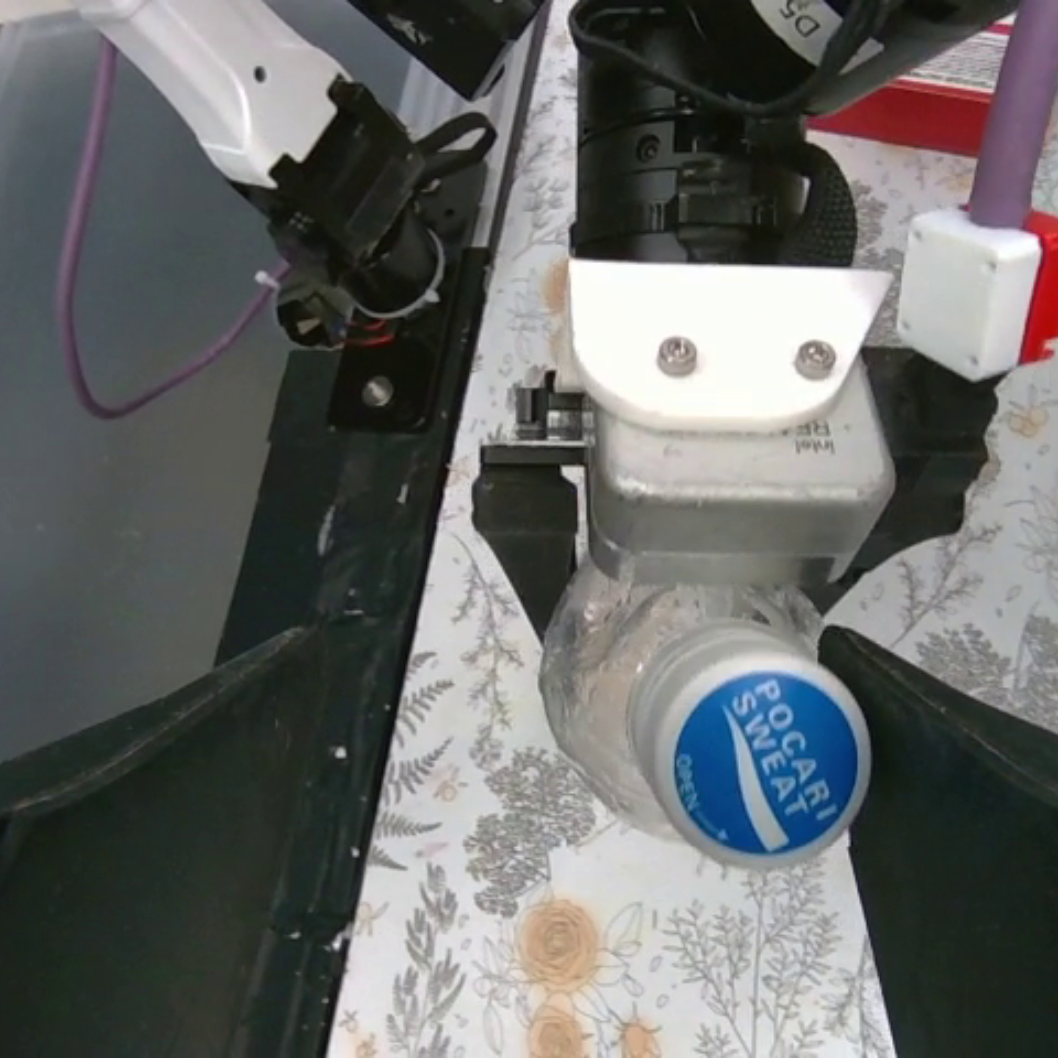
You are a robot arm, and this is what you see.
Query: Would tapping the label located at (768, 750) from the right move it closer to the middle of the image?
Result: yes
Query: For someone looking through this camera's viewfinder, is the label located at (768, 750) on their right or left?
Result: right
